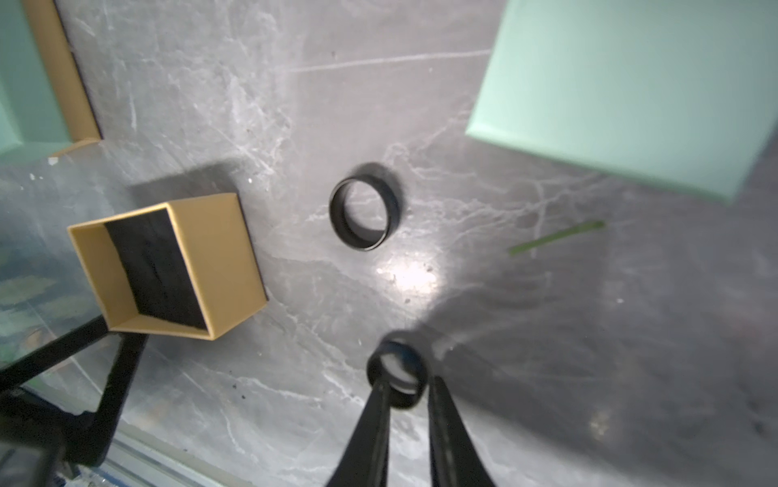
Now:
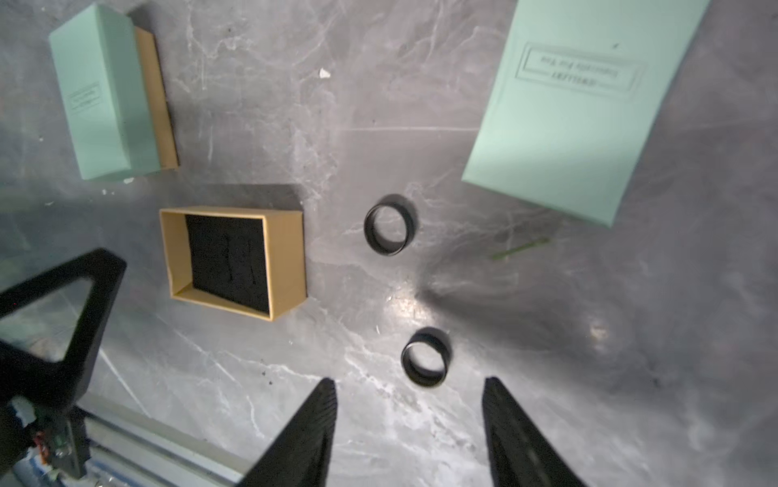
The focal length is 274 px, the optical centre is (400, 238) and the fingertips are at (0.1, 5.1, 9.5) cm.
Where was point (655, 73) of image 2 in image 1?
out of view
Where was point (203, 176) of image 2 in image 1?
[131, 150]
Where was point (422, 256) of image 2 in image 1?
[412, 249]
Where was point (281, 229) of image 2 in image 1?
[202, 222]
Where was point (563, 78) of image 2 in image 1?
out of view
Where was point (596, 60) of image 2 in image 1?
out of view
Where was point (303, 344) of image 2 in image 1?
[274, 356]
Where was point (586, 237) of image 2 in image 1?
[663, 218]
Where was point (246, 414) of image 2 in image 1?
[222, 427]
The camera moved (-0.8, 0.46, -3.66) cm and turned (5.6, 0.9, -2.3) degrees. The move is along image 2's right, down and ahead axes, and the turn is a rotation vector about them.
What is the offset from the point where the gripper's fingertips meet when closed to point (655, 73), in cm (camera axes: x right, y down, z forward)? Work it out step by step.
Match in image 1: out of view, so can't triangulate
Depth by eye ≈ 7.9 cm
Right of the camera ≈ 7.4 cm
Down from the camera ≈ -4.5 cm
Offset = (right, down, depth) - fingertips = (7.4, -4.5, 7.9) - (0.1, 5.1, 9.5) = (7.3, -9.6, -1.6) cm
Is that point where the fingertips would close? no
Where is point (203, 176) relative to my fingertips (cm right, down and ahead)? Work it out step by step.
Match in image 1: (131, 150)
Lens distortion: small
Corrected for the turn = (131, 150) rotated by (-5.6, -0.9, 2.3) degrees = (133, 167)
Parallax in x = 133 - 203 = -70 px
Pixels from centre = 133 - 400 = -267 px
Depth = (focal length × move right - pixels from centre × move ahead) / parallax = (274 × (-0.8) - (-267) × (-3.66)) / (-70) = (-219.2 - 977.22) / (-70) = -1196.42 / (-70) = 17.1 cm
Right of the camera ≈ -12.4 cm
Down from the camera ≈ -3.6 cm
Offset = (right, down, depth) - fingertips = (-12.4, -3.6, 17.1) - (0.1, 5.1, 9.5) = (-12.5, -8.7, 7.6) cm
Is that point where the fingertips would close? no
